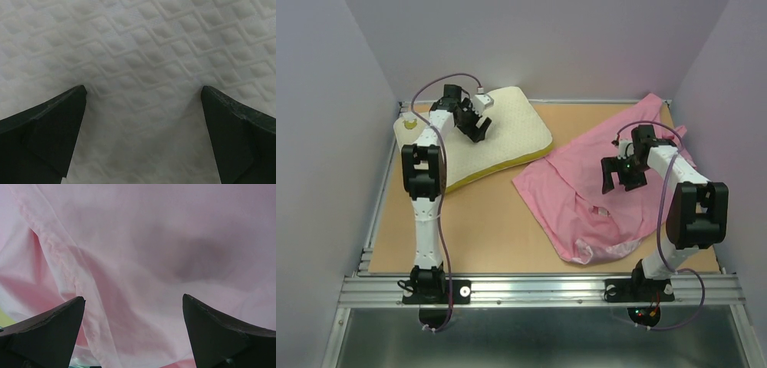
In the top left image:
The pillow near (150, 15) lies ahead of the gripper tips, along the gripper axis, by 1.1 in.
